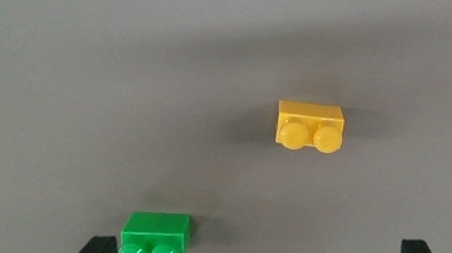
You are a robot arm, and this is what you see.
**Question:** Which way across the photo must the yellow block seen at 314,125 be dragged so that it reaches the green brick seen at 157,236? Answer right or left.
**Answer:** left

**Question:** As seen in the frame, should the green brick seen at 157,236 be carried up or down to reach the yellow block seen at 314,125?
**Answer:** up

